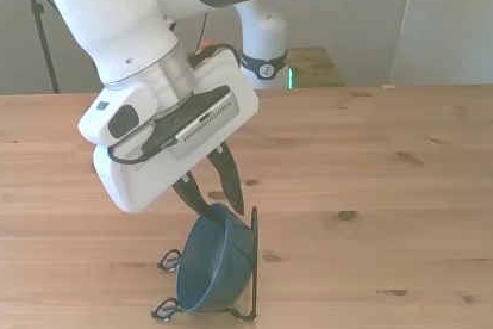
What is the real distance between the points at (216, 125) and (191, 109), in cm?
3.6
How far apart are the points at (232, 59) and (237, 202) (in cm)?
16.7
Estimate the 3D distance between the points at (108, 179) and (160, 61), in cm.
12.3
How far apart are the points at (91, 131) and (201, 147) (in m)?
0.124
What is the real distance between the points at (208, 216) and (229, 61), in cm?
17.5
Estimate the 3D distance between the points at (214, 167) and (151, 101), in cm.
13.4
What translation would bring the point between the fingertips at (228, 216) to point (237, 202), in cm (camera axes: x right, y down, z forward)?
1.1, -1.8, -0.8
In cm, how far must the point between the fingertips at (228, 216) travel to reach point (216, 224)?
2.7
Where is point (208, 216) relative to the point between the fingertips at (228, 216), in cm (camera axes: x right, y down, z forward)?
-2.4, -0.5, -2.8
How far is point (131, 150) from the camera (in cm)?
46.5
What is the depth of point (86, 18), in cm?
41.5
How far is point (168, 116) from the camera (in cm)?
46.7
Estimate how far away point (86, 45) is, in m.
0.436
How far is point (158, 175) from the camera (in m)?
0.481
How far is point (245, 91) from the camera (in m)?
0.528
